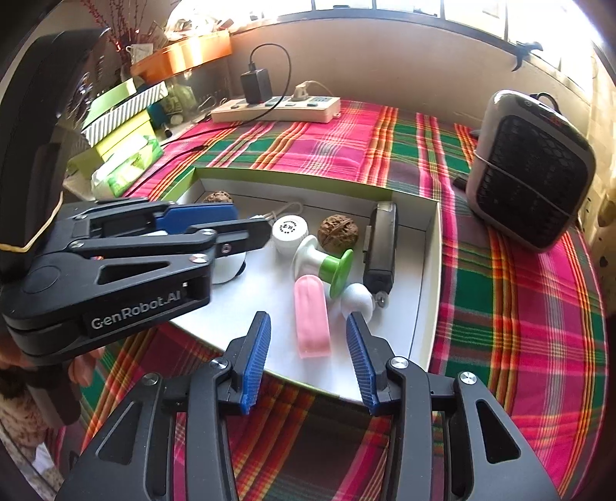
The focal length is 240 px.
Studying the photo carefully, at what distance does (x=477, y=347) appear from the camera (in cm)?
12.3

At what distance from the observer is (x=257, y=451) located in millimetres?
105

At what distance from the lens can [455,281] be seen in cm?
15.5

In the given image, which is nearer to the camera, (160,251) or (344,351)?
(160,251)

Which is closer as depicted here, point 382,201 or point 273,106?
point 382,201

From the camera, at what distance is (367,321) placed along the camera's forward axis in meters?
0.133

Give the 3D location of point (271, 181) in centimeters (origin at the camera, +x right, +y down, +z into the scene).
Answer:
(-3.1, -7.0, 20.5)

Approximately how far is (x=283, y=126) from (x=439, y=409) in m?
0.389

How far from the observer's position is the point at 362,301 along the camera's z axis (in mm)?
130

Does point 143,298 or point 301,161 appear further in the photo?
point 301,161

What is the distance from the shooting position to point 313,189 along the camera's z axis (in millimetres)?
195

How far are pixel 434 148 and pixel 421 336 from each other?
0.274 meters

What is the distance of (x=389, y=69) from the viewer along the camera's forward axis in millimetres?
356

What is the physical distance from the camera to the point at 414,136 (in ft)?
0.967

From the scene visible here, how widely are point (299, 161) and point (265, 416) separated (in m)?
0.257

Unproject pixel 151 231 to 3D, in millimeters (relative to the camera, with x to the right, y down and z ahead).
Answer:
(-97, -17, 125)

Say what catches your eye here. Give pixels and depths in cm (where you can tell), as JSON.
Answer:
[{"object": "shallow green-sided box", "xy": [432, 270], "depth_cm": 13.7}, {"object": "white round jar", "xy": [290, 229], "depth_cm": 17.5}, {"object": "grey heater", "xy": [529, 169]}, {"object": "white ball", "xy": [358, 298], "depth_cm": 13.1}, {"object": "tissue pack", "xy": [127, 168], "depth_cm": 28.6}, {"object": "green-and-white knob", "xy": [327, 270], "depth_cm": 14.5}]

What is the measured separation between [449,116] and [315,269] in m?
0.485
